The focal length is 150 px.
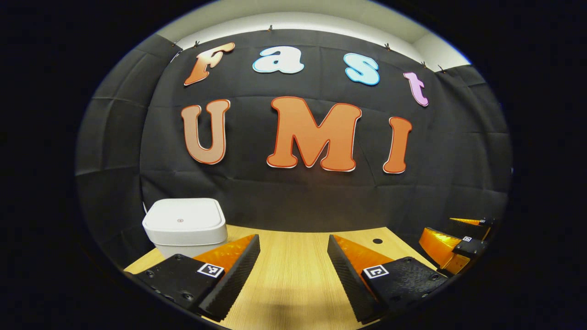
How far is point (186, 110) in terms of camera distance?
489mm

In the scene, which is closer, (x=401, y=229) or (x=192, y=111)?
(x=192, y=111)

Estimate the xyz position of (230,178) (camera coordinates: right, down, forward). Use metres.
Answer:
(-0.258, 0.054, 0.575)

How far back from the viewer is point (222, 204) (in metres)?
0.603

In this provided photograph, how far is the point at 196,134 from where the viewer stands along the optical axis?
0.523 metres

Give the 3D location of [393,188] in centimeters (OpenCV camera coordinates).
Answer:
(47.2, 11.2, 56.6)

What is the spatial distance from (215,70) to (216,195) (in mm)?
655

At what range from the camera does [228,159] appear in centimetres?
55.4

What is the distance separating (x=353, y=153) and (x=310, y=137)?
187mm

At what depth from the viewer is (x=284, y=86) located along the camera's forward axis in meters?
0.487

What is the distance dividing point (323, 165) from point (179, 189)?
0.706 meters

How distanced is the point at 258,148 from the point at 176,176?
18.33 inches

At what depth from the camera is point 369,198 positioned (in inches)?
23.33

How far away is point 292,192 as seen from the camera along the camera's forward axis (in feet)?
1.940

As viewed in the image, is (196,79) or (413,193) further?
(413,193)

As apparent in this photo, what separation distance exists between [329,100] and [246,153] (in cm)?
40.0

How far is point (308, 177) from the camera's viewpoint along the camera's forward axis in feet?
1.890

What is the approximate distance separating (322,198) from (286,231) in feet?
0.854

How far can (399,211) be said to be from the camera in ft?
1.994

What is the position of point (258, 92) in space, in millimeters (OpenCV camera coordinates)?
(-131, -333, 492)
